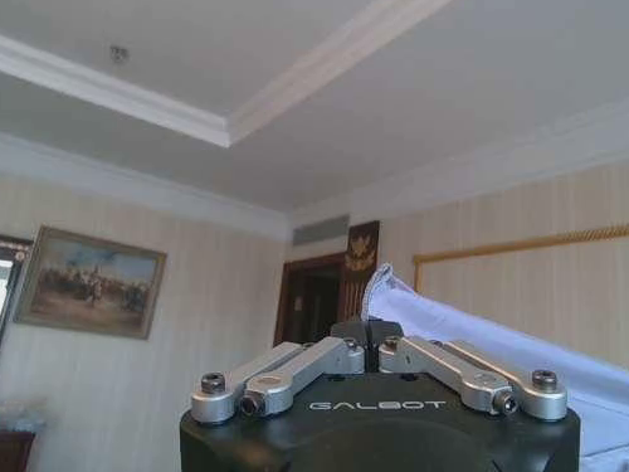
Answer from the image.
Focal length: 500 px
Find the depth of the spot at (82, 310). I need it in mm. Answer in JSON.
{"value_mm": 3274}
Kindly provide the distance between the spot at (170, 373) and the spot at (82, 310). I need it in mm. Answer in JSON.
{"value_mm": 738}
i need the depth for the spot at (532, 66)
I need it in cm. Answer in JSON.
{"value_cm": 181.2}
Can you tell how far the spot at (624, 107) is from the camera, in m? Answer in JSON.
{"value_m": 1.970}
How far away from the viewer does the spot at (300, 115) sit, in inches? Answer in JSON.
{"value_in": 95.3}
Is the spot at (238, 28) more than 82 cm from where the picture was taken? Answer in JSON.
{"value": true}
